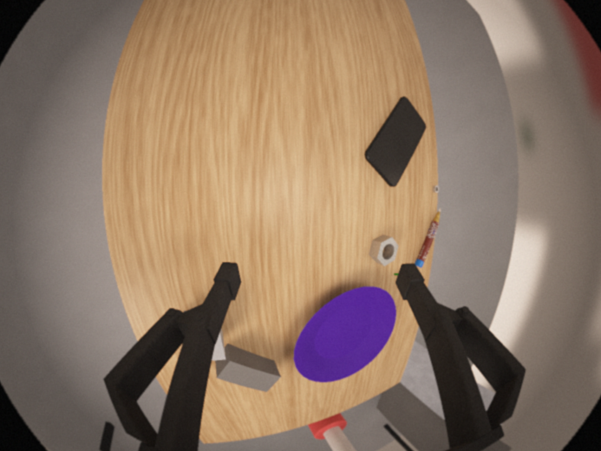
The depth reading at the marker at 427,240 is three hundred thirty-nine millimetres.
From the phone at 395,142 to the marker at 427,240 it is one hundred eighty-five millimetres.
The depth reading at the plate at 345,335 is three hundred eleven millimetres.
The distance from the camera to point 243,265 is two hundred forty millimetres.
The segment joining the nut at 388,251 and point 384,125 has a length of one hundred ninety-one millimetres.
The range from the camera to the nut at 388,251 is three hundred eight millimetres.
